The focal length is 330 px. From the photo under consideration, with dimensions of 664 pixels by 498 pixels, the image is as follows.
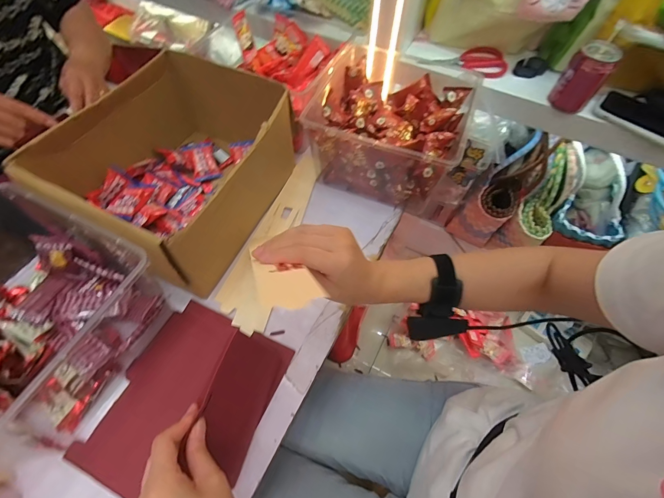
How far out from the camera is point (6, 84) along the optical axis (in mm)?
659

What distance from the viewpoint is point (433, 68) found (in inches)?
24.43

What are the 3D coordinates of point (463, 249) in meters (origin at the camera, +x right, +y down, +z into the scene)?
(0.399, 0.002, 0.986)

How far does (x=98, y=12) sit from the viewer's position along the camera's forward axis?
1.235m

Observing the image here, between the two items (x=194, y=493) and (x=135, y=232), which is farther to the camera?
(x=135, y=232)

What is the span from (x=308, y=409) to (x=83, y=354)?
310 mm

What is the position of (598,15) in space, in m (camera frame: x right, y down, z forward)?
(0.417, -0.364, 0.510)

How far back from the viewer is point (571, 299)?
36.3cm

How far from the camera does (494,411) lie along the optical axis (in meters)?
0.417

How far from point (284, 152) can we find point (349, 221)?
18.5 centimetres

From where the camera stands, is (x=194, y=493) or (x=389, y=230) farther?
(x=389, y=230)

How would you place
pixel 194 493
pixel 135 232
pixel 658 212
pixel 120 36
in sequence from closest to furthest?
1. pixel 194 493
2. pixel 135 232
3. pixel 658 212
4. pixel 120 36

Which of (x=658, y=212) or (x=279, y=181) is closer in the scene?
(x=279, y=181)

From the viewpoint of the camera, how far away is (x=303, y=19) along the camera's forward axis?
2.262 feet

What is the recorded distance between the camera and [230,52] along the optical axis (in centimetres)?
91.8

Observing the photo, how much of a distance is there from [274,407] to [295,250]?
236mm

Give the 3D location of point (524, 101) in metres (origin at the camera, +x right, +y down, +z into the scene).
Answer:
(0.351, -0.269, 0.594)

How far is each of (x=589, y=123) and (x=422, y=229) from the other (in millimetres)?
499

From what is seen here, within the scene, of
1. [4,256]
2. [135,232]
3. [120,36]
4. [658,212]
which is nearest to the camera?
[135,232]

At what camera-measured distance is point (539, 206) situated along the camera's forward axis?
2.541ft

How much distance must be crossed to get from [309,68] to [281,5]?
0.176m

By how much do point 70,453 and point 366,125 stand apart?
0.655 meters

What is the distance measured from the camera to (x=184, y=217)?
0.535m
